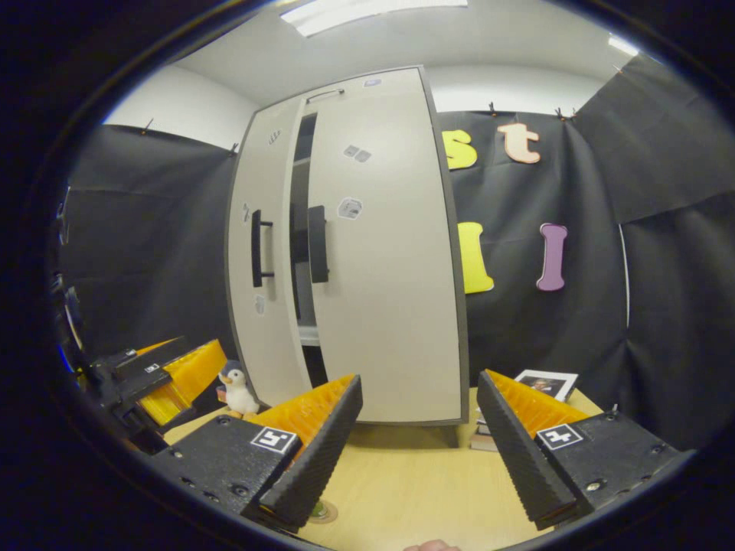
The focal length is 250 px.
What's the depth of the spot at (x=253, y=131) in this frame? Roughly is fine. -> 51 cm
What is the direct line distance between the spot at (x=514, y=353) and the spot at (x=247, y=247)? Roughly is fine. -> 95 cm
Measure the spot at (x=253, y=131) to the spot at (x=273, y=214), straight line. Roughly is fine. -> 37 cm
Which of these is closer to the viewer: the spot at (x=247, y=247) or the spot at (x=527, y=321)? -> The spot at (x=247, y=247)
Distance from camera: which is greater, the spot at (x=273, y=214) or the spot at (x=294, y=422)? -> The spot at (x=273, y=214)
